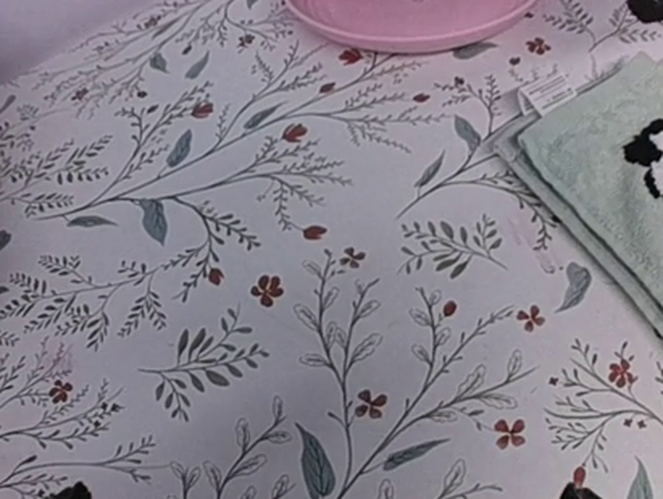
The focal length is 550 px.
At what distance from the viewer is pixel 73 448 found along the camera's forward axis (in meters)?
0.249

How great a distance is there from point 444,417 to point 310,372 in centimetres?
6.4

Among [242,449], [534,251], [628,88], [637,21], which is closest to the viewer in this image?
[242,449]

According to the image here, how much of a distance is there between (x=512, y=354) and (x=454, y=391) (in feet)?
0.103

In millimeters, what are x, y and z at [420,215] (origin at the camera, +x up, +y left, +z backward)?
(17, -46, -281)

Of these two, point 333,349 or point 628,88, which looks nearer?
point 333,349

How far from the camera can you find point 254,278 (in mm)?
281

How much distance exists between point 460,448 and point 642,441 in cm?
8.1

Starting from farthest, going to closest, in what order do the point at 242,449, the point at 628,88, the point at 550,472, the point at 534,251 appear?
1. the point at 628,88
2. the point at 534,251
3. the point at 242,449
4. the point at 550,472

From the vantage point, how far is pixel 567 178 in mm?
266

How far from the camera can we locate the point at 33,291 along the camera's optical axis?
307 millimetres

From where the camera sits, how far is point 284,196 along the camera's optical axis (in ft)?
0.997

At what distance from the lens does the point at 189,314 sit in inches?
10.90

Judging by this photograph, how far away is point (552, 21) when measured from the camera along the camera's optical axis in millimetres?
342

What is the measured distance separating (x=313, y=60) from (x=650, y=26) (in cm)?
24.4

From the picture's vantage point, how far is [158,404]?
0.832ft

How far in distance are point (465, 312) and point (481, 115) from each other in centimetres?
12.5

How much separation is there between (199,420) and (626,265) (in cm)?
21.7

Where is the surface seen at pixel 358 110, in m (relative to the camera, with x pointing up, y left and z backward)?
(0.084, -0.017, -0.328)

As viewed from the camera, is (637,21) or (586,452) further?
(637,21)

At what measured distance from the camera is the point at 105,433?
25.0 centimetres

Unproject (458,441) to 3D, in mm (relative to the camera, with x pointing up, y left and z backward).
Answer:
(-81, -54, -220)

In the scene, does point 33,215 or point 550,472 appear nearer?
point 550,472
